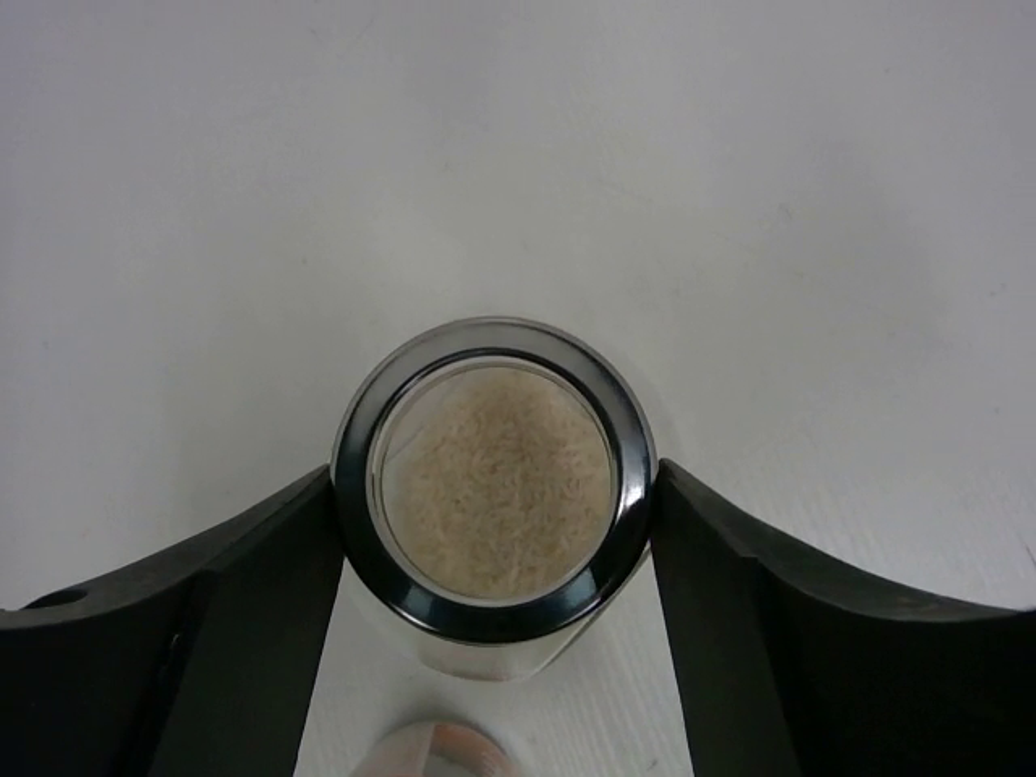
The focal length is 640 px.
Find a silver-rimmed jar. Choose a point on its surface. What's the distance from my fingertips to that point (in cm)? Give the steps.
Where the fingertips would meet: pixel (498, 476), depth: about 14.9 cm
Silver-rimmed jar: pixel (465, 635), depth: about 12.3 cm
Forward = object depth - fingertip depth = 12.3 - 14.9 = -2.6 cm
Right of the fingertips: about -0.6 cm
Down from the fingertips: about 2.8 cm
Straight-line distance = sqrt(forward^2 + right^2 + down^2) = sqrt((-2.6)^2 + (-0.6)^2 + 2.8^2) = 3.9 cm
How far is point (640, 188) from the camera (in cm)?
25.2
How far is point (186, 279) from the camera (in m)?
0.263
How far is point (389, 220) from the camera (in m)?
0.259
